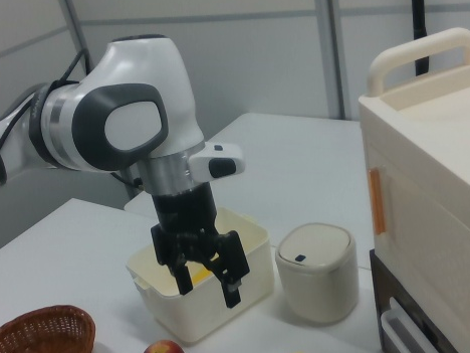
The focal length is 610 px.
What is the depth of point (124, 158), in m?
0.640
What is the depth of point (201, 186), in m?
0.755
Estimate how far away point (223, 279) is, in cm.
76.1
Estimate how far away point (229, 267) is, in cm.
74.2
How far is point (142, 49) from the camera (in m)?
0.654
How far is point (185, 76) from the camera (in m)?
0.694
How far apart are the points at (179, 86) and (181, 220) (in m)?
0.158
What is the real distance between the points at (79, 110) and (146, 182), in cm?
14.2
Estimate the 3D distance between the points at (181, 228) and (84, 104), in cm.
20.0
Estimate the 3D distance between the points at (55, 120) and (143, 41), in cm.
12.6
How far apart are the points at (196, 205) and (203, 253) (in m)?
0.067
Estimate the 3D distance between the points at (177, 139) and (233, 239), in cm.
14.0
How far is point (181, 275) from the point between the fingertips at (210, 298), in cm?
5.3
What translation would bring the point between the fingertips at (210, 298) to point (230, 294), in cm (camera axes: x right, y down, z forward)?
2.7, -1.1, -4.7
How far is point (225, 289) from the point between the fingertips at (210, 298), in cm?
5.8
